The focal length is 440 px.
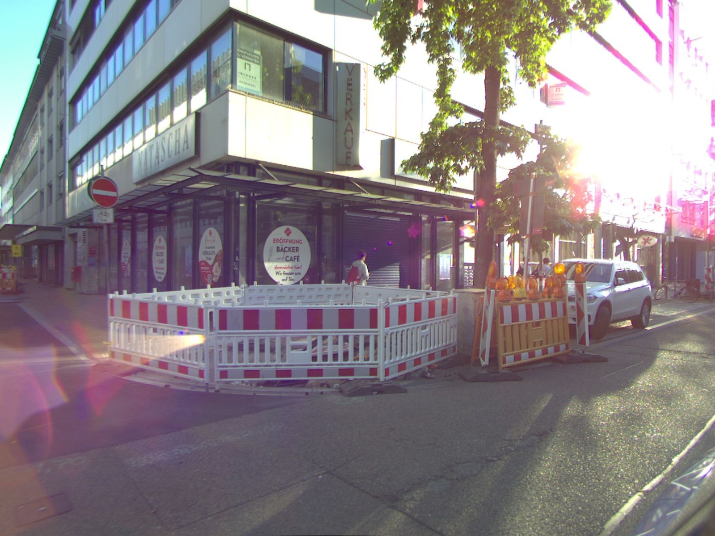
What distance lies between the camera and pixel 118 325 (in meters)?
6.36

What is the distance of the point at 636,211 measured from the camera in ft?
87.0

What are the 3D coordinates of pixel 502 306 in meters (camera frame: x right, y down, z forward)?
(2.07, 0.53, 6.51)

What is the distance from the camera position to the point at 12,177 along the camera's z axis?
50.8 meters

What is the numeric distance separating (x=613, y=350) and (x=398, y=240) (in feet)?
21.8

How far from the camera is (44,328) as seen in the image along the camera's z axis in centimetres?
1043

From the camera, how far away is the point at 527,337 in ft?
22.7

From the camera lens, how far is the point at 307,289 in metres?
8.24

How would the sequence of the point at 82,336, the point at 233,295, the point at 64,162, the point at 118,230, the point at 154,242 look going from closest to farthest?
1. the point at 233,295
2. the point at 82,336
3. the point at 154,242
4. the point at 118,230
5. the point at 64,162

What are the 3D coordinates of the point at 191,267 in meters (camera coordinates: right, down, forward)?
(-4.43, -0.01, 11.61)

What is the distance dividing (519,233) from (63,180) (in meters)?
25.1

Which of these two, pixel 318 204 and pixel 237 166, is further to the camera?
pixel 318 204

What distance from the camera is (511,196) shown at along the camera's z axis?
334 inches

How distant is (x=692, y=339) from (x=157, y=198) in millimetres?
13075

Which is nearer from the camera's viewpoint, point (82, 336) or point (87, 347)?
point (87, 347)

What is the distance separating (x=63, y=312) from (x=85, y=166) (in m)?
9.67

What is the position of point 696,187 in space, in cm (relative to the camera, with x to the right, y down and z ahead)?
(2696, -621, 3715)

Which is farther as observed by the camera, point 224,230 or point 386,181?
point 386,181

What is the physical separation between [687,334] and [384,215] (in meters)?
7.74

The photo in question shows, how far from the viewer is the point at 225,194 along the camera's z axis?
32.7ft

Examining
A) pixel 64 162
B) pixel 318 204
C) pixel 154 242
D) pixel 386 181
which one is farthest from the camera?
pixel 64 162

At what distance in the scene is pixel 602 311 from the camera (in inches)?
396

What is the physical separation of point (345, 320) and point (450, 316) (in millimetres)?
2167
